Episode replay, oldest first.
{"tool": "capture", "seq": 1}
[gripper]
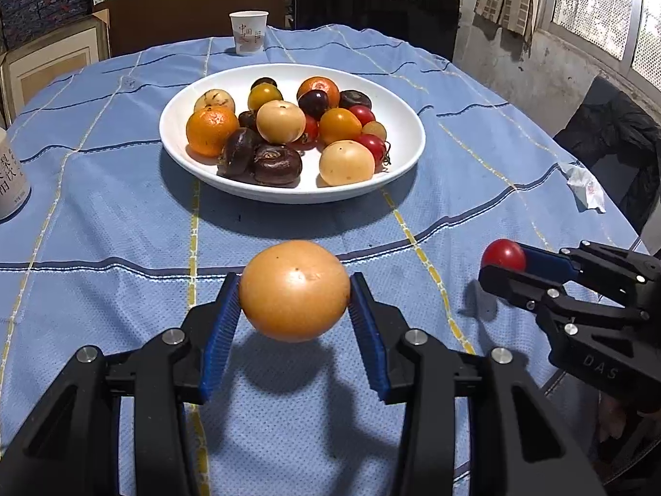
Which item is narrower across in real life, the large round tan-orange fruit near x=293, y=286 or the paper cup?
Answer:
the large round tan-orange fruit
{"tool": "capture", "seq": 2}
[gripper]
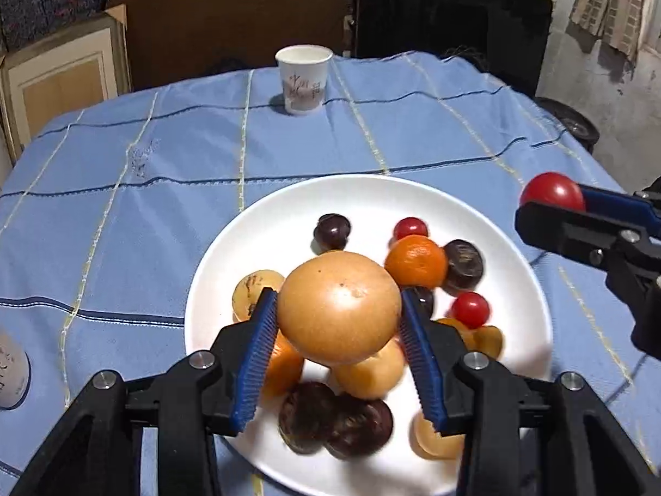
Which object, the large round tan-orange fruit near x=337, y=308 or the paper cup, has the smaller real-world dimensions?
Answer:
the large round tan-orange fruit
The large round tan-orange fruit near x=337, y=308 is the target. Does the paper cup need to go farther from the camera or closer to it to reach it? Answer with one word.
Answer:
closer
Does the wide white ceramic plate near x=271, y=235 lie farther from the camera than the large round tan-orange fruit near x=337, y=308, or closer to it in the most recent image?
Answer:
farther
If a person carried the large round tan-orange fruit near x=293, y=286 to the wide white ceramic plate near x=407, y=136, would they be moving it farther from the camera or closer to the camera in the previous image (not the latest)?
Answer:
farther
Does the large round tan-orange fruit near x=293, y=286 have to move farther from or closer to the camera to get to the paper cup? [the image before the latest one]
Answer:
farther
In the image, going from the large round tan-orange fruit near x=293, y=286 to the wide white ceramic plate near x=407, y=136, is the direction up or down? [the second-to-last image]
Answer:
up
